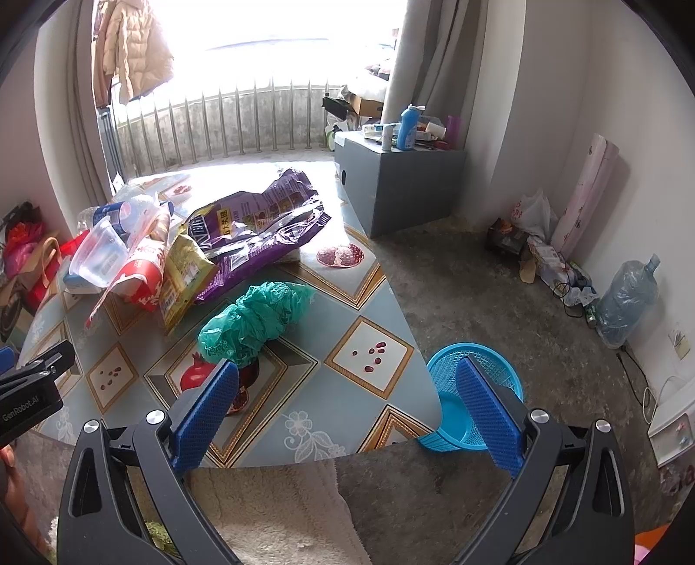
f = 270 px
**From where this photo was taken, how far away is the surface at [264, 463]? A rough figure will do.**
I'd say 17 cm.

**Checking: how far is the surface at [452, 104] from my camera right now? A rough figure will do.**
Roughly 113 cm from the viewpoint.

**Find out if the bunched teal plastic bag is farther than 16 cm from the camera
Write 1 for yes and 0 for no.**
1

